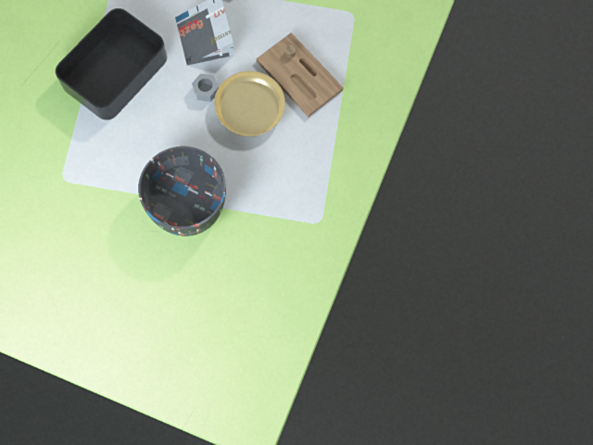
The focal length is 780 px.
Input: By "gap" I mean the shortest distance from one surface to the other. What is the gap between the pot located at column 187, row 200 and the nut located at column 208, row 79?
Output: 3.7 in
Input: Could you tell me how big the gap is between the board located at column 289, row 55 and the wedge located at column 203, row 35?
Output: 1.3 in
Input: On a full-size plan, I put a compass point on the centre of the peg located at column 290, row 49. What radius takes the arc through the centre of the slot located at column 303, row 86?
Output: 2.1 in
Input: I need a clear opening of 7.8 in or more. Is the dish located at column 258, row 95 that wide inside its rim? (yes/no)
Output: no
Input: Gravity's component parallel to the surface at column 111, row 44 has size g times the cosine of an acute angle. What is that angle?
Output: 90°
